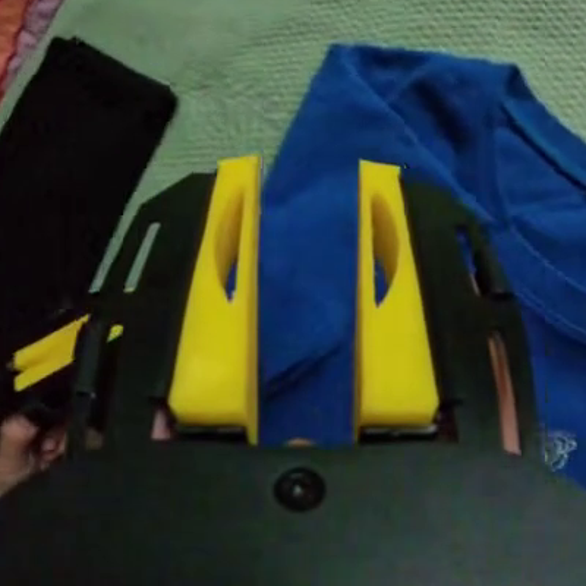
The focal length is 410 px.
Operator: Tell me the distance from the viewpoint to the surface at (226,30).
Robot: 34.5 cm
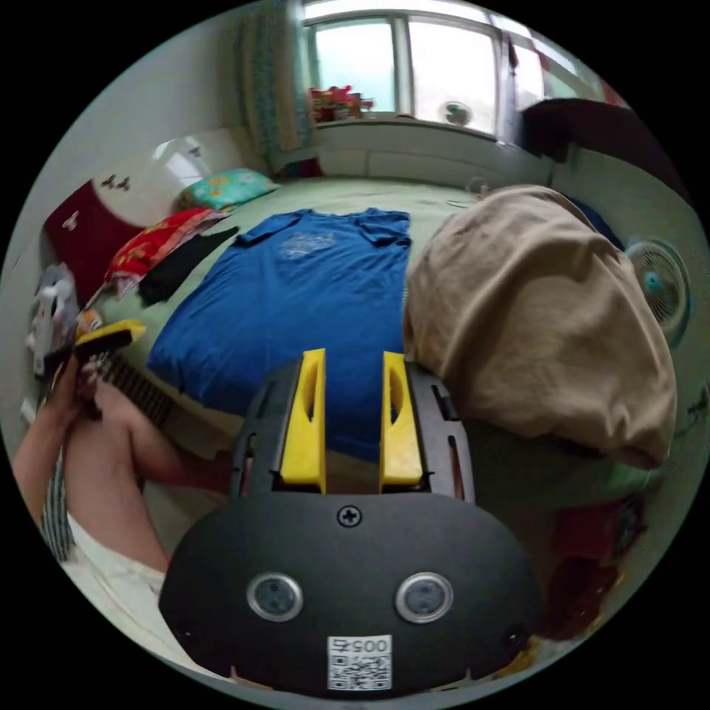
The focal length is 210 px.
Operator: Tell me the distance from the viewpoint to the surface at (381,322).
Robot: 30.6 cm
